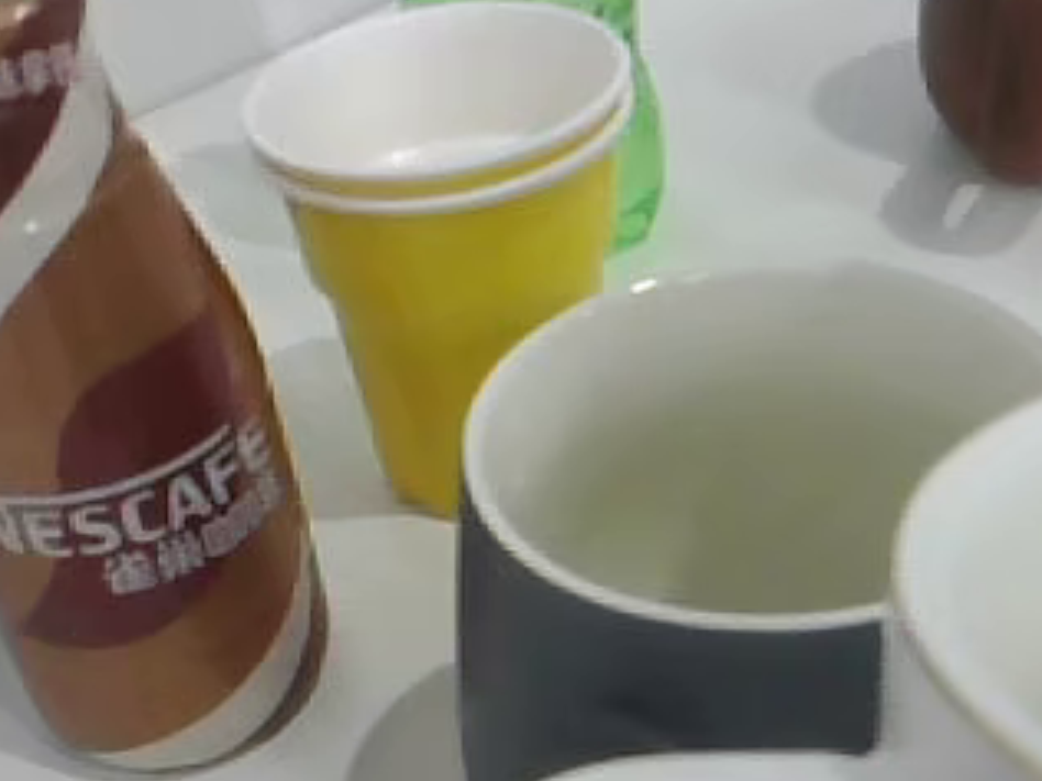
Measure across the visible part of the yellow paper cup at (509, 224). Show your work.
Actual span ~ 5.8 cm
Opposite edges: (327, 299), (617, 181)
Apparent span = sqrt((617 - 327)**2 + (299 - 181)**2) = 313 px
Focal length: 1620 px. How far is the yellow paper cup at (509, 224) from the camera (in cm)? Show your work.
Depth = focal length * actual span / apparent span = 1620 * 5.8 / 313 = 30.0 cm
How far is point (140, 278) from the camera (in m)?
0.24
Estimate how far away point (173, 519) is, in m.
0.25
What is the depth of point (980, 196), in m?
0.40
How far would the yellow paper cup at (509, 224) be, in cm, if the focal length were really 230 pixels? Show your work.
Depth = focal length * actual span / apparent span = 230 * 5.8 / 313 = 4.3 cm
